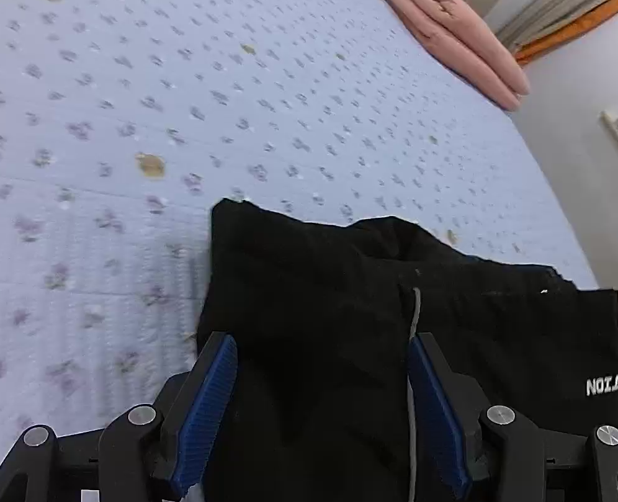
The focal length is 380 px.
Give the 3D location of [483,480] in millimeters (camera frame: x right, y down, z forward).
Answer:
(33, 45, 58)

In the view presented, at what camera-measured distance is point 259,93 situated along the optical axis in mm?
360

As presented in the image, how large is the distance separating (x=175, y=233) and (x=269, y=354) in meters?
0.11

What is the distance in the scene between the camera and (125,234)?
0.21m

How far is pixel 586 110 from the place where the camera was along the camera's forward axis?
1.56 meters

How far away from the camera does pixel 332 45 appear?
55.1cm

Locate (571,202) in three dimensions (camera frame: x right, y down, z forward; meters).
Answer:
(1.392, -0.248, 1.663)

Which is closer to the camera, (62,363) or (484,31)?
(62,363)

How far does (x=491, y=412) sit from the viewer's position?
2.80 inches

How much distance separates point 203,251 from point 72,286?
0.289ft

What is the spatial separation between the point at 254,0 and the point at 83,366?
0.53 meters

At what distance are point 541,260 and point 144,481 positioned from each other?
812 mm

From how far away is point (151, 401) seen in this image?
6.79 inches

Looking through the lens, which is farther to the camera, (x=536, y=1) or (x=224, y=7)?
(x=536, y=1)

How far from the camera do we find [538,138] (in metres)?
1.82

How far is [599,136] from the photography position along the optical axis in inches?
59.62

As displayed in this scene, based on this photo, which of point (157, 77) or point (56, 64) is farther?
point (157, 77)

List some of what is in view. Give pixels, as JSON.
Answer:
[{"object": "black garment", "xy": [365, 375]}]
